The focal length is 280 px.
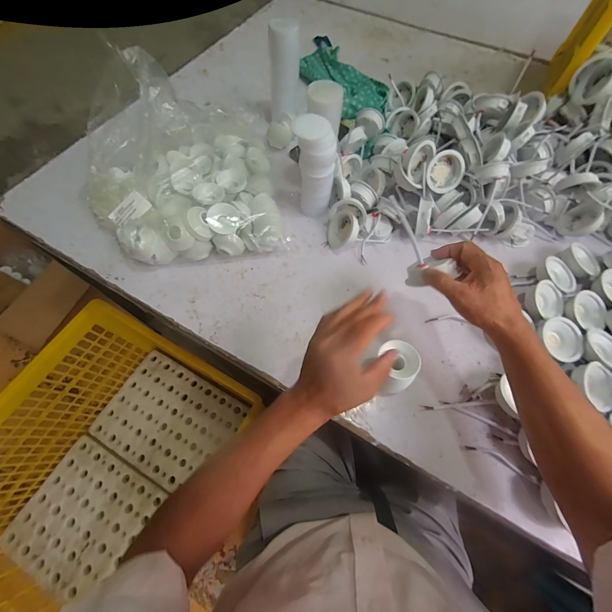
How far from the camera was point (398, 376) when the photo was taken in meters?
0.389

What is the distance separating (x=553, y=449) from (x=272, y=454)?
0.283 meters

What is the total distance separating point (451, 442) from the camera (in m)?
0.415

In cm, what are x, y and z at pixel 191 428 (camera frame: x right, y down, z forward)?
(-43.5, 46.6, 106.7)

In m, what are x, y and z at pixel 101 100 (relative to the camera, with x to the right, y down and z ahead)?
(-0.399, -0.402, 0.549)

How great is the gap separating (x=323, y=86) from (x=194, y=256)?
35.8 centimetres

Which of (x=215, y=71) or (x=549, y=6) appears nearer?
(x=215, y=71)

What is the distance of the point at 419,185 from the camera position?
0.538 meters

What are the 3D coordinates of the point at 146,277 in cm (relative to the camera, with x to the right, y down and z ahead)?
(-30.1, -5.3, 53.1)

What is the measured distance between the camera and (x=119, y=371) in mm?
1106

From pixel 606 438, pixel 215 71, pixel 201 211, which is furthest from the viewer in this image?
pixel 215 71

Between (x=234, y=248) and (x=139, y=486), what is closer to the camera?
(x=234, y=248)

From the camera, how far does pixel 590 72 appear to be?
539 mm

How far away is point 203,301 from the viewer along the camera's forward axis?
515mm

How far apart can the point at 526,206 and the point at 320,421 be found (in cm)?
57.8

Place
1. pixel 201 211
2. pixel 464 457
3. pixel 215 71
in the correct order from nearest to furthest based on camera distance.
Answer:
1. pixel 464 457
2. pixel 201 211
3. pixel 215 71

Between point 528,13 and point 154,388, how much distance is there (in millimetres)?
1962

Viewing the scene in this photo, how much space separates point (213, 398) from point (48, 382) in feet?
1.659

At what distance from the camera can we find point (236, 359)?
1.547ft

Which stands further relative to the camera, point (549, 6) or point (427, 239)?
point (549, 6)

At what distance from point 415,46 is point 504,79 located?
293mm

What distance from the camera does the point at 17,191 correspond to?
608 mm

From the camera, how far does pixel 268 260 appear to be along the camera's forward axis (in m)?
0.552
